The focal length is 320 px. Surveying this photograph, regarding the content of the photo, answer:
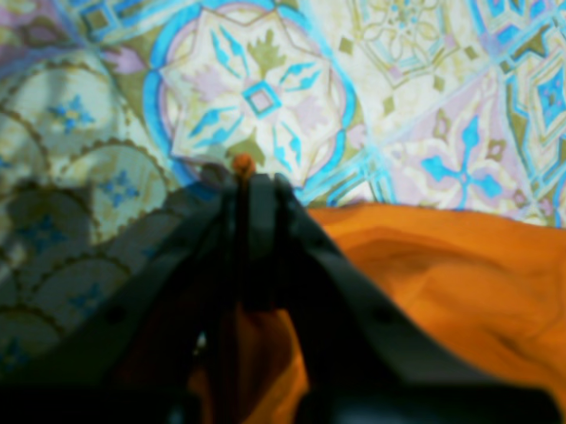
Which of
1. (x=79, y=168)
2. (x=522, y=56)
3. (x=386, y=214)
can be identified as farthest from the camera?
(x=522, y=56)

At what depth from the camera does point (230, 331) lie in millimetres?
113

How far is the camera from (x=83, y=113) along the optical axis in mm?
106

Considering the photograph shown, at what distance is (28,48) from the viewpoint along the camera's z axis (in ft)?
0.325

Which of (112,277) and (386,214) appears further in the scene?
(386,214)

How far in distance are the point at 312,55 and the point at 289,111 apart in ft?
0.090

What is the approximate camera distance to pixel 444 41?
0.169 meters

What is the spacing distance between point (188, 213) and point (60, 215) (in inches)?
1.73

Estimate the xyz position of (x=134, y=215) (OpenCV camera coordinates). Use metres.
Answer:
(-0.055, 0.001, 0.114)

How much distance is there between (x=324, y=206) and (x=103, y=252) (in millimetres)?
91

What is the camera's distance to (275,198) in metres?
0.102

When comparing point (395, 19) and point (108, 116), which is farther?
point (395, 19)

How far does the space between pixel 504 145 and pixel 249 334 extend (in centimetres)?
17.4

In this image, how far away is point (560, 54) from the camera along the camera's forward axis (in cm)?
20.5

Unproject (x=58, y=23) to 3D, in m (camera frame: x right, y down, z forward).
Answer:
(-0.076, -0.064, 0.102)

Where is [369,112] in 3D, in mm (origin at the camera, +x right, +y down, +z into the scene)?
(40, -46, 152)

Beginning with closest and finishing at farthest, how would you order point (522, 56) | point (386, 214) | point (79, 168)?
point (79, 168)
point (386, 214)
point (522, 56)

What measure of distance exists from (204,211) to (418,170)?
0.380 feet

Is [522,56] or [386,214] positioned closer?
[386,214]

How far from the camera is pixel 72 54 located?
104 millimetres

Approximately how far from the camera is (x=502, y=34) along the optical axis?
0.185 meters

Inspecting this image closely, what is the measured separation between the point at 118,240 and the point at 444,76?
172 mm

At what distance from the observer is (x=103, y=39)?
0.107 m
